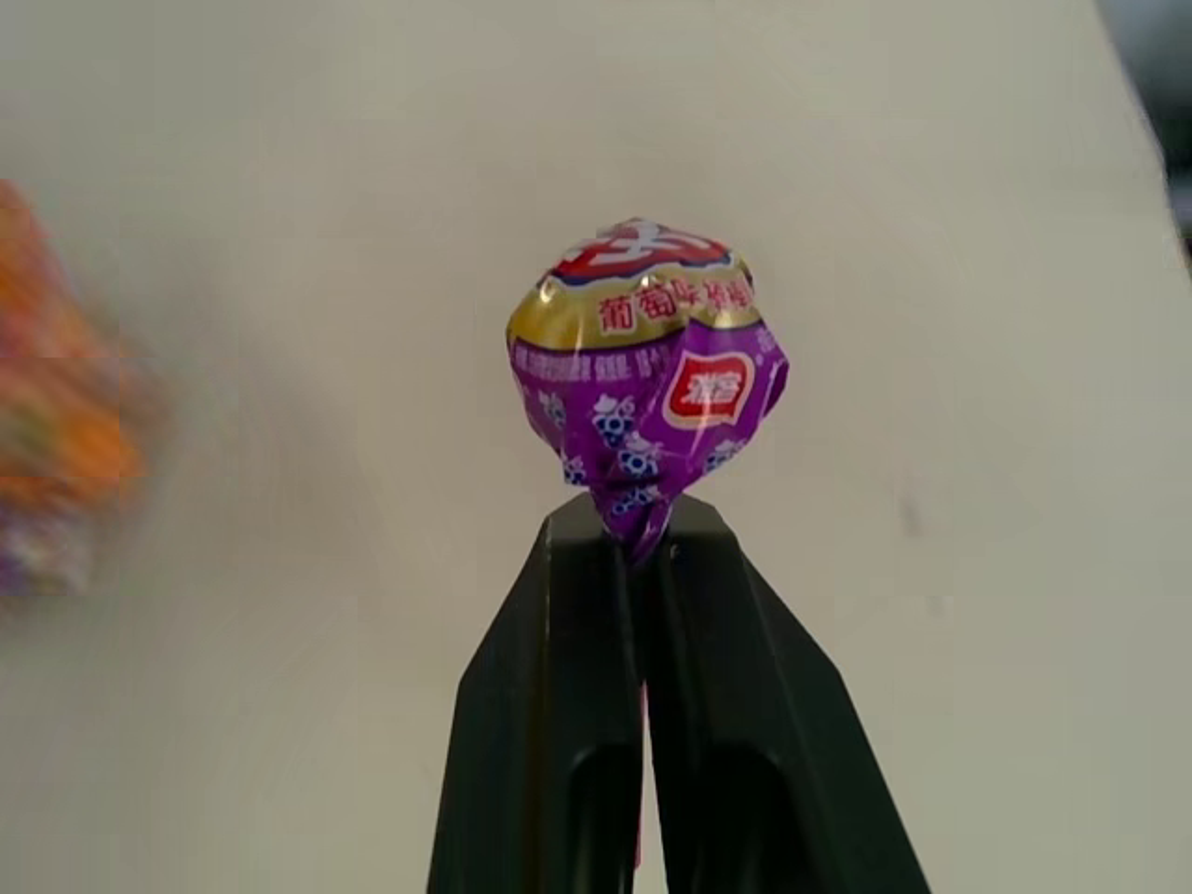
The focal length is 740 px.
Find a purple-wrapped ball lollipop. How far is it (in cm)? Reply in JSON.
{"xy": [647, 379], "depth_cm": 7.7}
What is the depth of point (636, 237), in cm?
9.0
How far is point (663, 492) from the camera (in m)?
0.079
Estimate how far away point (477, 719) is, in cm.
6.5
